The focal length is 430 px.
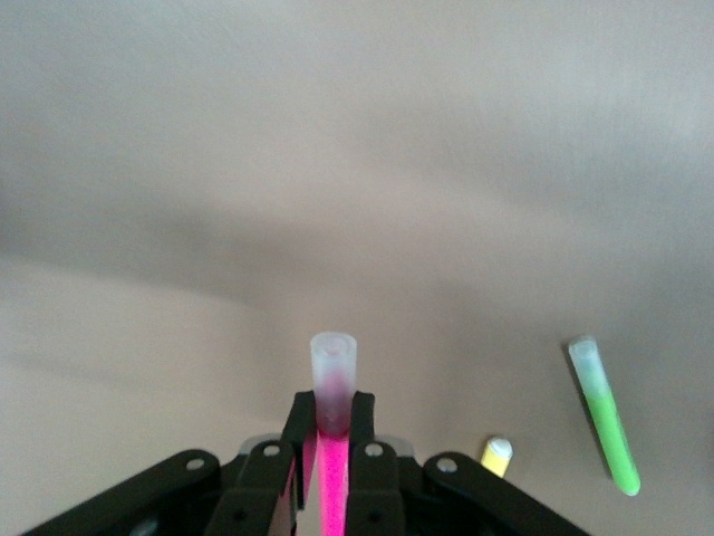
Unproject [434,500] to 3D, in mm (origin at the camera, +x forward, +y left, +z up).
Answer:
(106, -18, -56)

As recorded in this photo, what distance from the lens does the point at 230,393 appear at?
29.2cm

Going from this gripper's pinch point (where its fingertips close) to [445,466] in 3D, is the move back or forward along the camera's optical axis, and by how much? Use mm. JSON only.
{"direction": "back", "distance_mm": 55}

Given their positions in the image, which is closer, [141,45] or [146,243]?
[141,45]

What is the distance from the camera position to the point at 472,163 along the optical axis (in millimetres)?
217

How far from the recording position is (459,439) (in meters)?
0.30

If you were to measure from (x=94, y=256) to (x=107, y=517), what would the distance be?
7.83 inches

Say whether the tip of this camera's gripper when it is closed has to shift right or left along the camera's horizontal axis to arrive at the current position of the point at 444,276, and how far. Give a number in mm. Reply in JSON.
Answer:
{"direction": "right", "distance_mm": 58}

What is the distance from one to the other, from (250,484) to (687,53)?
0.24 m

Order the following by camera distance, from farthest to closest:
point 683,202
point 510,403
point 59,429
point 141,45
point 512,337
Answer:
1. point 59,429
2. point 510,403
3. point 512,337
4. point 683,202
5. point 141,45

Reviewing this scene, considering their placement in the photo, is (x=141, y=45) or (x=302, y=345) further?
(x=302, y=345)

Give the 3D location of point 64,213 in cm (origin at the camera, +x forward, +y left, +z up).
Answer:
(23.9, 16.5, 3.3)

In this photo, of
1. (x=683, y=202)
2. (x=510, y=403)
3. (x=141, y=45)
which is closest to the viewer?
(x=141, y=45)

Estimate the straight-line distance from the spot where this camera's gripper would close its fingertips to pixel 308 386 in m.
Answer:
0.12

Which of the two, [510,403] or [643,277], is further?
[510,403]

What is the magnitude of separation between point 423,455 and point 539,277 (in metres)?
0.15

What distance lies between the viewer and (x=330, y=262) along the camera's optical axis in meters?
0.25

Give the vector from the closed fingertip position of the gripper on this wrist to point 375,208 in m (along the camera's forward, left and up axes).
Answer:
(0.066, -0.019, 0.097)

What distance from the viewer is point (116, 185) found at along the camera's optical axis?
23.1 cm

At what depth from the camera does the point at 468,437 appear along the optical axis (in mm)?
299

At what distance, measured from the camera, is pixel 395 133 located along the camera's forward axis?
0.21 m

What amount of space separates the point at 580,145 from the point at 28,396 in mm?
383

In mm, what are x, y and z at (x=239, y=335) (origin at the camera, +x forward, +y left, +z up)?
(271, 76, -39)

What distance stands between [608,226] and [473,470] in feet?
0.57

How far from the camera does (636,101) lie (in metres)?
0.20

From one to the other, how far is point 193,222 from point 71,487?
261mm

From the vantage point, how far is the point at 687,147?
20.9 cm
